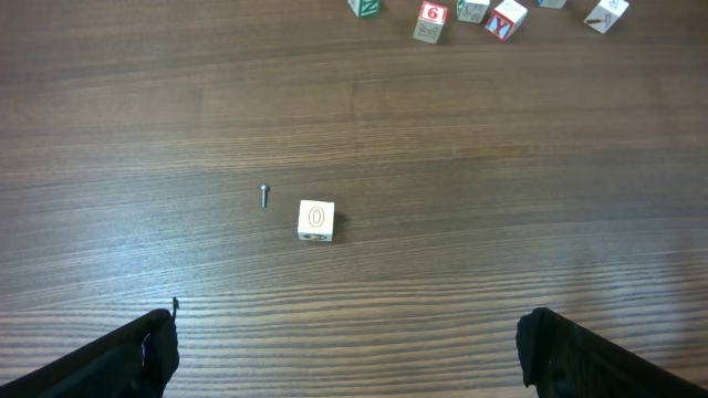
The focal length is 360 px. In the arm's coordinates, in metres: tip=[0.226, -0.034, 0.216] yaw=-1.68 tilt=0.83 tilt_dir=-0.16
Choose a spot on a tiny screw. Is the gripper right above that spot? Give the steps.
Tiny screw: pixel (264, 196)
Where the gripper would land: (335, 334)
Error right in the image ~ -0.073 m
Error up in the image ~ 0.126 m
Image right, in the arm's axes = (cos(yaw), sin(yaw)) = (cos(-1.68), sin(-1.68)) = (-0.109, -0.994)
Image up, in the arm's axes = (-sin(yaw), cos(yaw)) = (0.994, -0.109)
Move = error right * image right + error up * image up = -0.073 * (-0.109, -0.994) + 0.126 * (0.994, -0.109) = (0.133, 0.059) m
Goal = tip + move = (0.226, -0.034) + (0.133, 0.059) = (0.359, 0.025) m
Length of the move = sqrt(0.133**2 + 0.059**2) = 0.145 m
Lined up (within 0.02 m)? 0.145 >= 0.02, so no
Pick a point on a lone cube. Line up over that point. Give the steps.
Lone cube: pixel (315, 219)
Where the gripper would land: (335, 334)
Error right in the image ~ -0.021 m
Error up in the image ~ 0.095 m
Image right, in the arm's axes = (cos(yaw), sin(yaw)) = (cos(-1.68), sin(-1.68)) = (-0.109, -0.994)
Image up, in the arm's axes = (-sin(yaw), cos(yaw)) = (0.994, -0.109)
Move = error right * image right + error up * image up = -0.021 * (-0.109, -0.994) + 0.095 * (0.994, -0.109) = (0.097, 0.011) m
Goal = tip + move = (0.226, -0.034) + (0.097, 0.011) = (0.323, -0.023) m
Length of the move = sqrt(0.097**2 + 0.011**2) = 0.098 m
Lined up before moving (within 0.02 m)? 0.098 >= 0.02, so no
